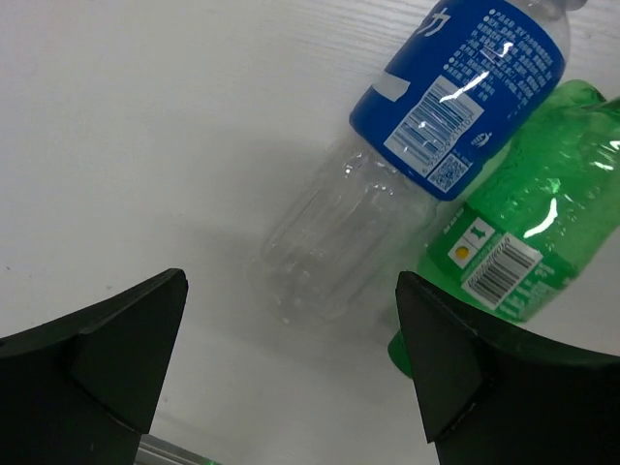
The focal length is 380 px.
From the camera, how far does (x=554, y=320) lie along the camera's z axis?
0.723 feet

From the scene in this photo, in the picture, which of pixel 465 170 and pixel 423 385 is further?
pixel 465 170

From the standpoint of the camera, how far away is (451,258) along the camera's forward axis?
17.5 centimetres

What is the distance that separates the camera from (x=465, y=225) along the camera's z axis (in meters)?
0.174

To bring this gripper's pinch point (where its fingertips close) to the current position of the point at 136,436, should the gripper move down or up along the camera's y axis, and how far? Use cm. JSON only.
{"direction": "down", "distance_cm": 4.1}

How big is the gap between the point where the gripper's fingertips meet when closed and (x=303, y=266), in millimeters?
98

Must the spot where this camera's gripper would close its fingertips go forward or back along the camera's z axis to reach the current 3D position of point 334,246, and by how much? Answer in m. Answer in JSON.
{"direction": "forward", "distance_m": 0.088}

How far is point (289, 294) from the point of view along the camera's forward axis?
0.839 feet

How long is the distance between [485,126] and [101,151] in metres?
0.234

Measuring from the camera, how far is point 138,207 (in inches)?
10.32

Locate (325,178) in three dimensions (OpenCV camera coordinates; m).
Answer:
(0.013, -0.034, 0.226)

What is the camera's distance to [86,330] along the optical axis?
85mm

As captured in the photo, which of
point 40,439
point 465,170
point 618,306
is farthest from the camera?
point 618,306

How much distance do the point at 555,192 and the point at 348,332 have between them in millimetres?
149

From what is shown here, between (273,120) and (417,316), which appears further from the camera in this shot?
(273,120)

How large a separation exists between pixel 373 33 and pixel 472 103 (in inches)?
3.24

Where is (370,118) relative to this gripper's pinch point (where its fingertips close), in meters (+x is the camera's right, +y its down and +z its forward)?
(0.034, -0.066, 0.009)

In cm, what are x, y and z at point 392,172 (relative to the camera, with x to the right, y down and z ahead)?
(5.1, -3.6, 21.6)

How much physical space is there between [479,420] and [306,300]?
17.7cm

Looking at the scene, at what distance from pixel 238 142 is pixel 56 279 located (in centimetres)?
19.5

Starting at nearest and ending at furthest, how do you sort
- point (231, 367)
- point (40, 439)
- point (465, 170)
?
1. point (40, 439)
2. point (465, 170)
3. point (231, 367)

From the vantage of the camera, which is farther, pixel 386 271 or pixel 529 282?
pixel 386 271

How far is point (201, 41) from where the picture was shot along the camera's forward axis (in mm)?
217

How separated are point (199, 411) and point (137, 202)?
175mm

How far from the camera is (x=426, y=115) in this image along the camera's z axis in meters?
0.146

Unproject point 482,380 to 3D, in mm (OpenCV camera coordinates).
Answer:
(37, 30, 78)

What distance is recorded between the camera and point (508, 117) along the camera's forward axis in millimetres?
146
